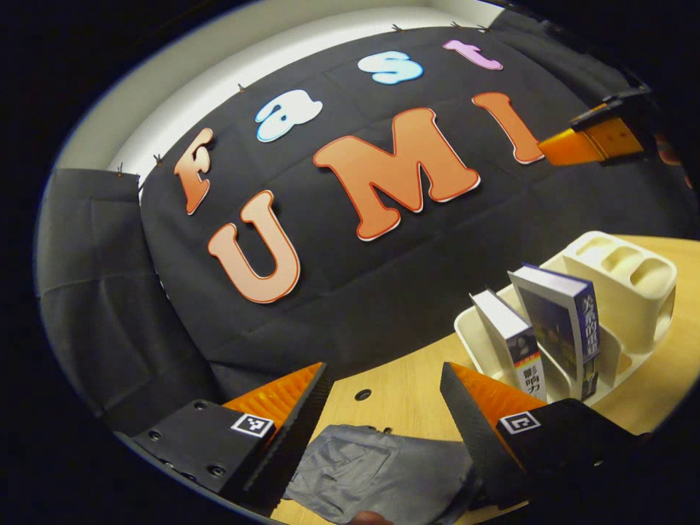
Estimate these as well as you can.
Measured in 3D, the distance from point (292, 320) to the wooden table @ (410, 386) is 17 inches.
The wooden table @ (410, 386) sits 20 inches from the camera.
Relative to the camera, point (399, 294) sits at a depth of 25 inches.
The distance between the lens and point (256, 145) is 25 inches.
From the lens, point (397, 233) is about 24 inches away.
